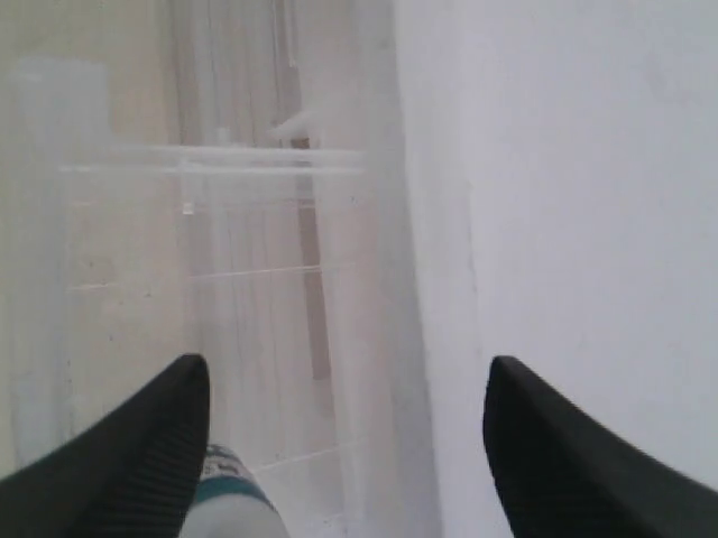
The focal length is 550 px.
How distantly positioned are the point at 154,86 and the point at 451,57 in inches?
9.94

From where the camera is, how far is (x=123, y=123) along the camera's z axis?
336mm

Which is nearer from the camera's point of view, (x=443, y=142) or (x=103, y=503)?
(x=103, y=503)

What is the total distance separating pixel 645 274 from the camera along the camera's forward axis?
0.622ft

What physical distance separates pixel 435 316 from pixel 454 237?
0.072 ft

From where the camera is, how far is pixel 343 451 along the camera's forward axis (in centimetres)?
22.1

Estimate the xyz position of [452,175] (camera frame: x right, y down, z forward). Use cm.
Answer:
(2.5, -1.9, 14.8)

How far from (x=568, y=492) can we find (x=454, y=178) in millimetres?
86

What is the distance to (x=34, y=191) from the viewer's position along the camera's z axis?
0.307 m

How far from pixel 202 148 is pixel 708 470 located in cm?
31.0

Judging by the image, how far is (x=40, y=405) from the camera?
298mm

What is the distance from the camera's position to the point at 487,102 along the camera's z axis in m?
0.156

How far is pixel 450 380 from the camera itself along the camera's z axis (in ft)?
0.467

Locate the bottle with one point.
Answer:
[230, 508]

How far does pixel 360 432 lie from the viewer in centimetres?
21.7

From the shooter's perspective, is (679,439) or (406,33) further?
(679,439)

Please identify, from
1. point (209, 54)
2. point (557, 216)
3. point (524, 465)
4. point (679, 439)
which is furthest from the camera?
point (209, 54)

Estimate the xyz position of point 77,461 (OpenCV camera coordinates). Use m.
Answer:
(-0.038, 0.029, 0.075)
